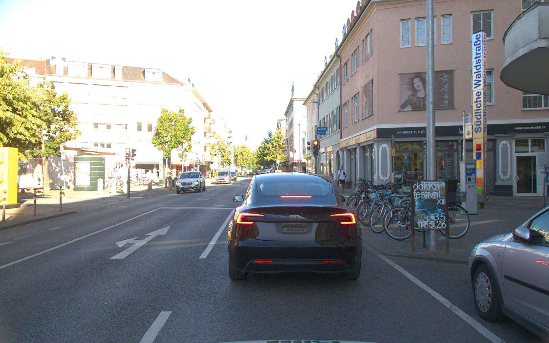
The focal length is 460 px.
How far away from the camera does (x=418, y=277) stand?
6.58 m

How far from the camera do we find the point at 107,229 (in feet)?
41.1

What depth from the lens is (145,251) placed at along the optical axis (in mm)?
8799

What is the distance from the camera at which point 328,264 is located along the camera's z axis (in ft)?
18.6

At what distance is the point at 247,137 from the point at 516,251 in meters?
61.0

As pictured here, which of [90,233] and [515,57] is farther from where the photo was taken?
[90,233]

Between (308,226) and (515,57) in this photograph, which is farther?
(515,57)

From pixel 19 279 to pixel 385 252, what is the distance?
607 cm

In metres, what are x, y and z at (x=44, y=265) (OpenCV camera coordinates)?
(-3.90, 1.53, 7.66)

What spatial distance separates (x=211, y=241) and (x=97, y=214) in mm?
9309

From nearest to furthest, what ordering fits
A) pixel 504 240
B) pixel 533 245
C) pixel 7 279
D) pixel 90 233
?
1. pixel 533 245
2. pixel 504 240
3. pixel 7 279
4. pixel 90 233

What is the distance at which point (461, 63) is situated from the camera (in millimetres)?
25974

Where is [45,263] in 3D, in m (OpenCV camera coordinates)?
(-3.93, 1.53, 7.77)

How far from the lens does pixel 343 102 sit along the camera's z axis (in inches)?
1522

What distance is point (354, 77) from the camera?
34.5 metres

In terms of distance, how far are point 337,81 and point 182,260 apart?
3616cm

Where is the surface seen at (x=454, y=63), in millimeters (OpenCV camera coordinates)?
(9909, -5660, 26105)

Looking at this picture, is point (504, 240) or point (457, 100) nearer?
point (504, 240)

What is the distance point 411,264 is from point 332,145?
1485 inches

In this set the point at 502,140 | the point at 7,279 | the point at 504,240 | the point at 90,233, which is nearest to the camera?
the point at 504,240

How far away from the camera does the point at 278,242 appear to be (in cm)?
567

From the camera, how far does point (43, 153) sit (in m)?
33.3

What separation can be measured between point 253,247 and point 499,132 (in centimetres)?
2325
